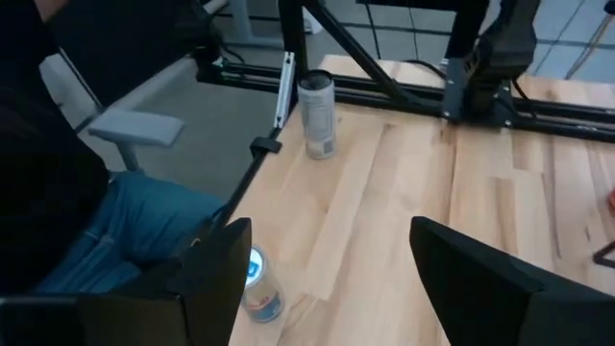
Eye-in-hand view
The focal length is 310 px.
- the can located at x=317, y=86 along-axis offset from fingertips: 15.6 in
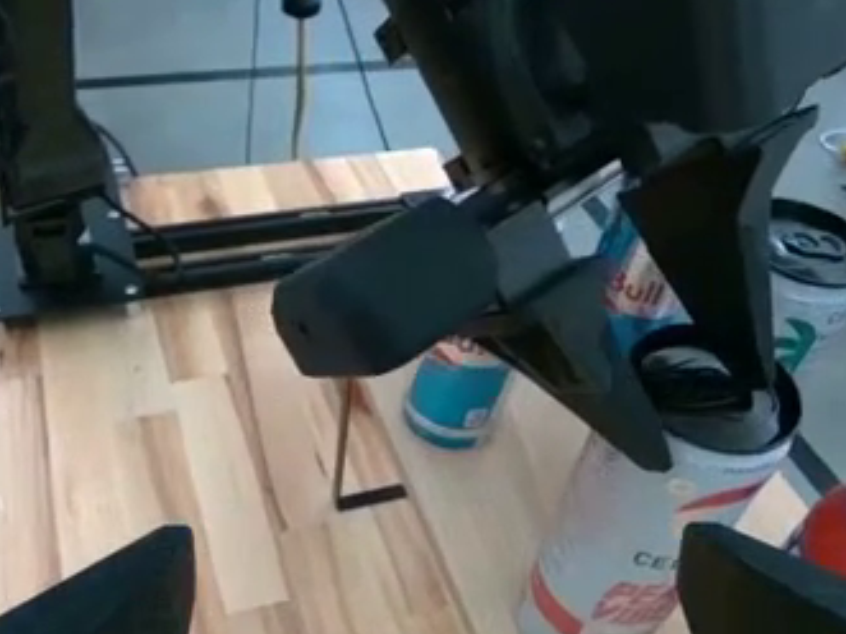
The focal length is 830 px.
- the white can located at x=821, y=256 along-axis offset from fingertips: 8.4 in
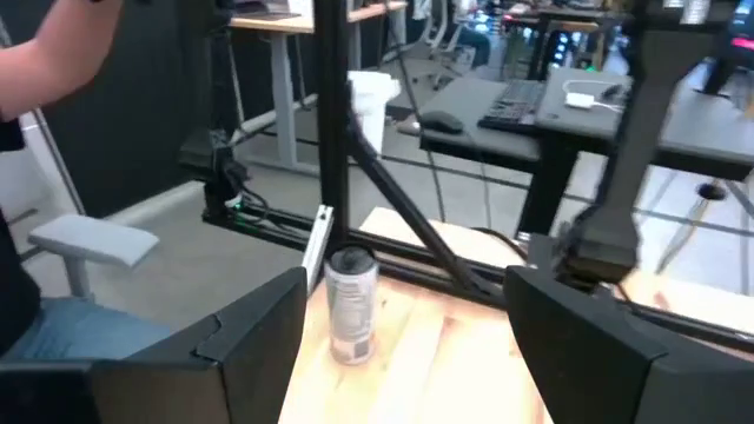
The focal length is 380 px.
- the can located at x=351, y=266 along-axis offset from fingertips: 10.5 in
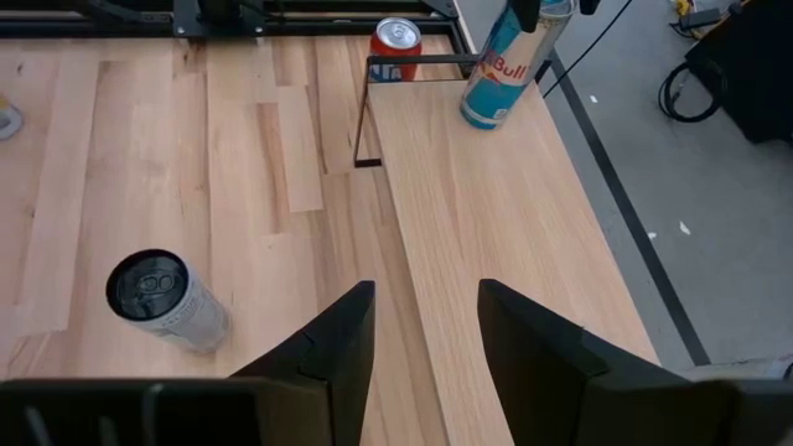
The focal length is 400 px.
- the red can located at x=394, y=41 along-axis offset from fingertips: 17.2 in
